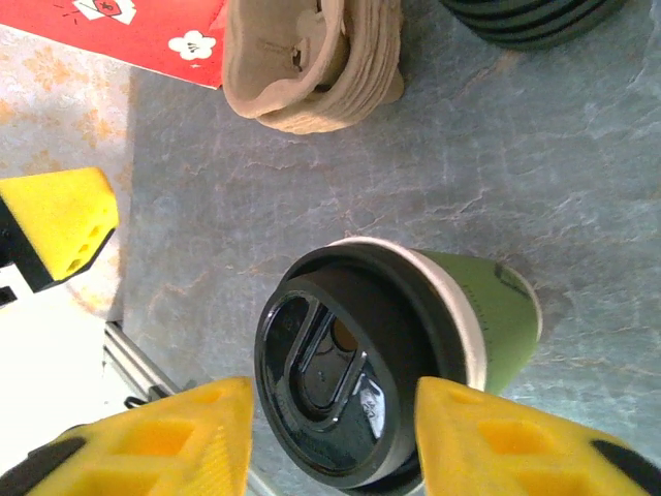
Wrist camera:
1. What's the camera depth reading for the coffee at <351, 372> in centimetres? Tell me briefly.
About 12.5 cm from the camera.
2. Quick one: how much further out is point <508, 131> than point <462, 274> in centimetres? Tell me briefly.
Something like 6.5 cm.
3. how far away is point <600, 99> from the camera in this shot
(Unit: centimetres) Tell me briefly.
Depth: 18.8 cm.
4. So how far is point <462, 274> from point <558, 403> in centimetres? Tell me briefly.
Somewhere around 10.7 cm.
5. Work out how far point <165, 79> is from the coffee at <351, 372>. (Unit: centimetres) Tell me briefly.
Somewhere around 51.8 cm.
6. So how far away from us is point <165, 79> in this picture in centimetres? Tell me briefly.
Close to 51.8 cm.
